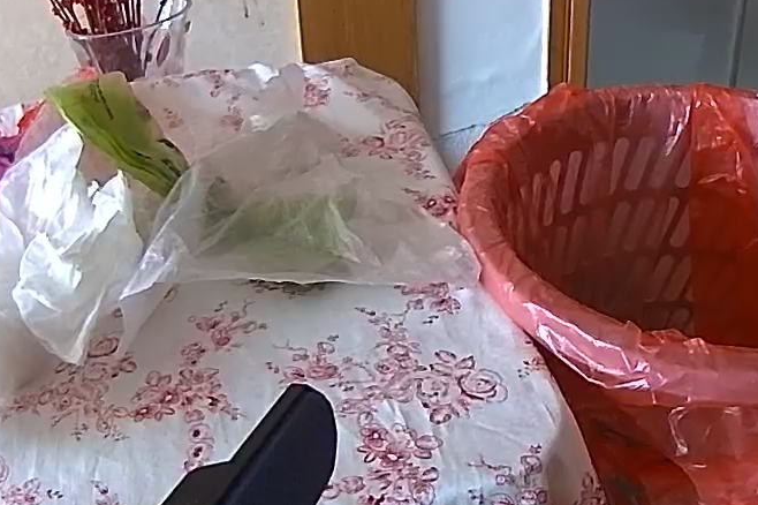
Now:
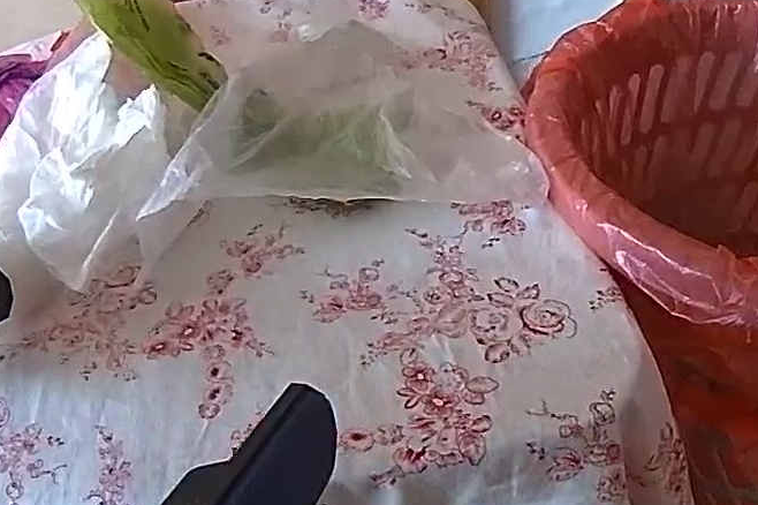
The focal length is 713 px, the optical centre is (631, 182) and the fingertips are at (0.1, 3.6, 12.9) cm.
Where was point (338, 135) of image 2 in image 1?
[290, 221]
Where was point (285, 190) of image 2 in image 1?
[249, 274]
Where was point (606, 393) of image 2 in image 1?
[534, 448]
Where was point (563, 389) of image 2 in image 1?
[498, 445]
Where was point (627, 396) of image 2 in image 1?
[552, 450]
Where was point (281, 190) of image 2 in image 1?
[246, 274]
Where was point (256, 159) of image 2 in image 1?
[220, 244]
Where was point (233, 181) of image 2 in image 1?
[202, 265]
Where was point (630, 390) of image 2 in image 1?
[554, 445]
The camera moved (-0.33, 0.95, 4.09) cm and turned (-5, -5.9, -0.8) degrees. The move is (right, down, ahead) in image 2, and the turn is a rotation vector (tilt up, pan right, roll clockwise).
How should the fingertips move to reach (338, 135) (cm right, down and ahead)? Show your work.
In image 1: (290, 221)
Lens distortion: too large to triangulate
Depth by eye: about 28.0 cm
Right of the camera: about -12.3 cm
Down from the camera: about -2.0 cm
From the fingertips = (right, down, depth) - fingertips = (-12.3, -2.0, 28.0) - (0.1, 3.6, 12.9) = (-12.4, -5.6, 15.1) cm
Between the fingers? no
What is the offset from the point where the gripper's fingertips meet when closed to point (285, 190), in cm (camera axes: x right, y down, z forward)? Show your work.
In image 1: (249, 274)
Lens distortion: too large to triangulate
Depth by eye: about 24.8 cm
Right of the camera: about -13.2 cm
Down from the camera: about 0.3 cm
From the fingertips = (right, down, depth) - fingertips = (-13.2, 0.3, 24.8) - (0.1, 3.6, 12.9) = (-13.3, -3.3, 11.9) cm
Between the fingers? no
